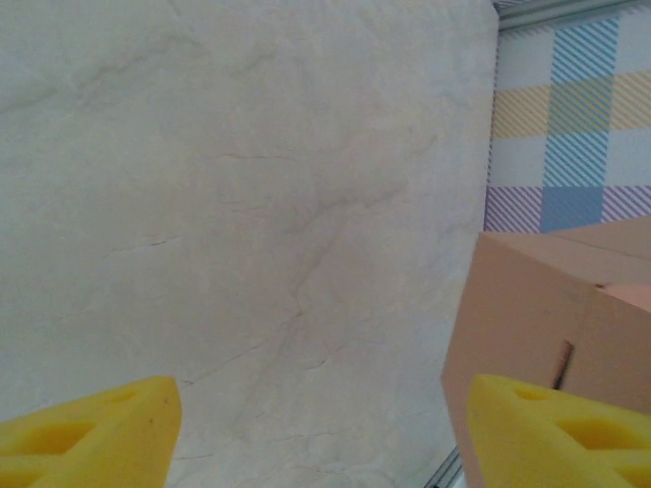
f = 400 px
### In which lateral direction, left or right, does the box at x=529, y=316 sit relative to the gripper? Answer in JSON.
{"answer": "right"}

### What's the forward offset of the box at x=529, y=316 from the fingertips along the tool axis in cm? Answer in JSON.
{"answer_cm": 5.5}

